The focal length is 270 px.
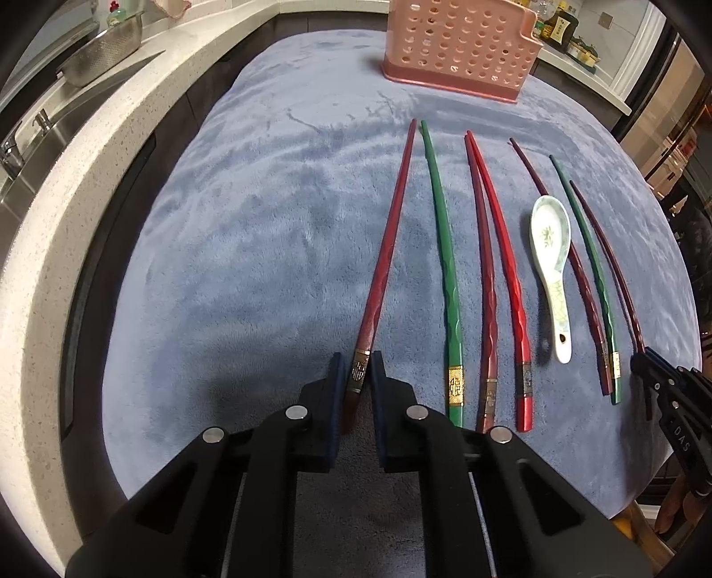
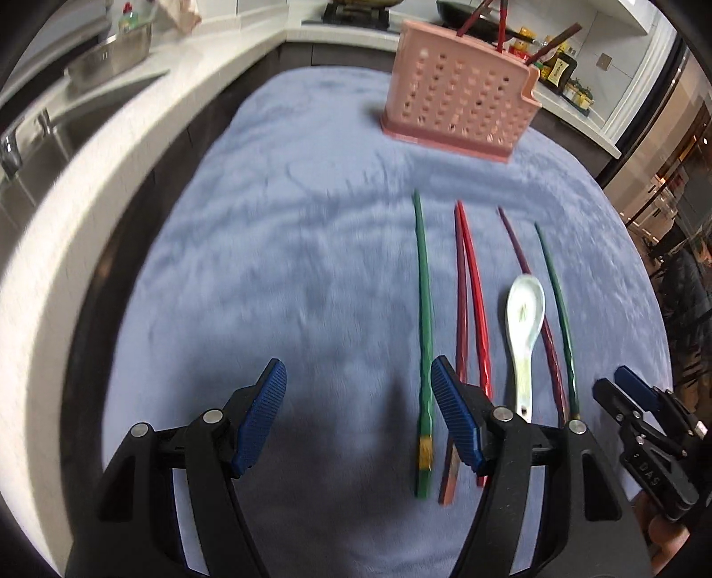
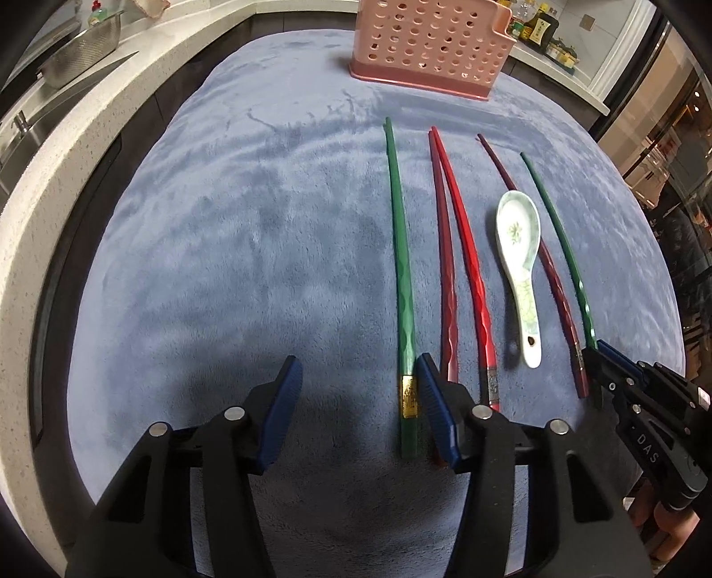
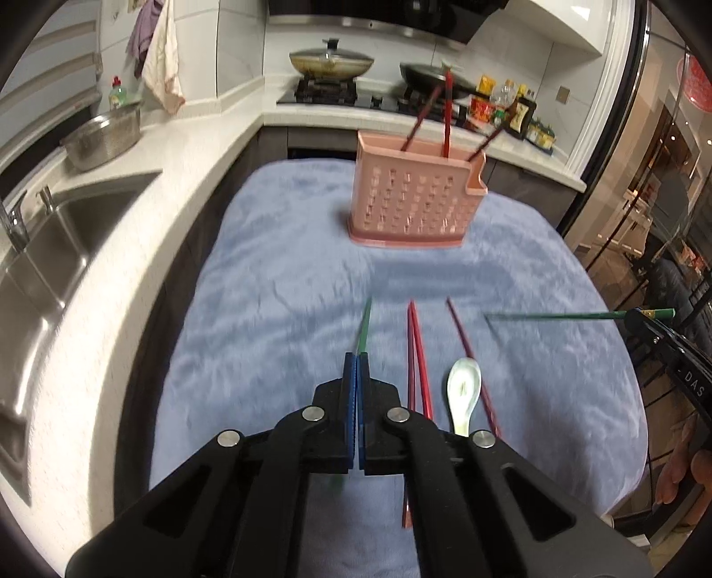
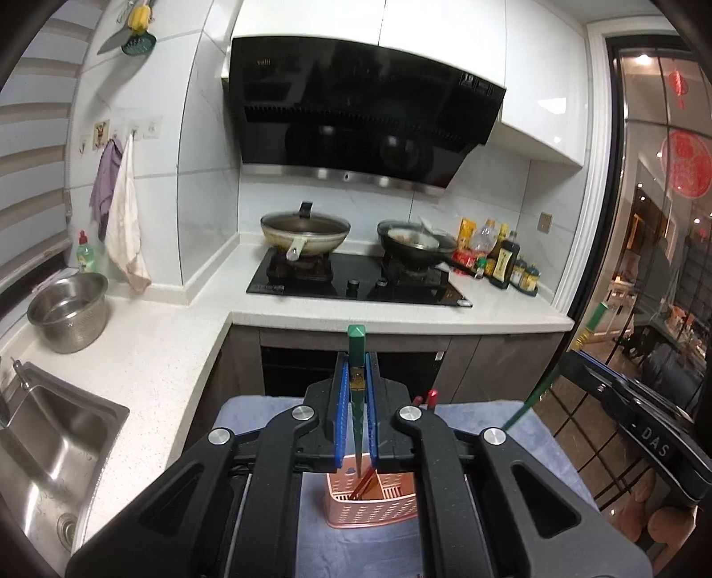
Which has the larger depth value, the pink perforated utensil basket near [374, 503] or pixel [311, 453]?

pink perforated utensil basket near [374, 503]

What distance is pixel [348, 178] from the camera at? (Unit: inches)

42.8

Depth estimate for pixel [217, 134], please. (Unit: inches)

27.7

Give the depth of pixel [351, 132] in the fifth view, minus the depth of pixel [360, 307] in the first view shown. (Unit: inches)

30.2

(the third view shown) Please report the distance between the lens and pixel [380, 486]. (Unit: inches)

4.0

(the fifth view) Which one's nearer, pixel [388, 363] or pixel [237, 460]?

pixel [237, 460]

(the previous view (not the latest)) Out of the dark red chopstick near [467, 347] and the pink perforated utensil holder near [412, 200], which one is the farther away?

pink perforated utensil holder

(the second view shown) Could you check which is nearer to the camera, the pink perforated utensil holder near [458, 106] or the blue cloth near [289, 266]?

blue cloth

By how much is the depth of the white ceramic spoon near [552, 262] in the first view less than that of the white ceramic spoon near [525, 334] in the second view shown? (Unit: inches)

1.1

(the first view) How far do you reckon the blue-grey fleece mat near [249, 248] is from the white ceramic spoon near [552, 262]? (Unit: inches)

7.6

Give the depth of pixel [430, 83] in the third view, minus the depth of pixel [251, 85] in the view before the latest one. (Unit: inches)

-21.8

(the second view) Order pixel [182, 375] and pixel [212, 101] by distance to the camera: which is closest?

pixel [182, 375]

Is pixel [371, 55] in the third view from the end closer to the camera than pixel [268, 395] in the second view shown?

Nope.

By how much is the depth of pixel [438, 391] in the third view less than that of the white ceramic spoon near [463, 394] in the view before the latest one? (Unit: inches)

6.4

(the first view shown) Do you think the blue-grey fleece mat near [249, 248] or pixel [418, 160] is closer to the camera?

blue-grey fleece mat near [249, 248]

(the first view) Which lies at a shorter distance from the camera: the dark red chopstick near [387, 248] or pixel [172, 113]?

dark red chopstick near [387, 248]

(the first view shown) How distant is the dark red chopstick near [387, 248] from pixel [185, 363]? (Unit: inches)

5.0

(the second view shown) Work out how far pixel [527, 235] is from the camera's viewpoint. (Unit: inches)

9.4

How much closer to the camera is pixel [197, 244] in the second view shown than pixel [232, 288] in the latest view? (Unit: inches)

24.2

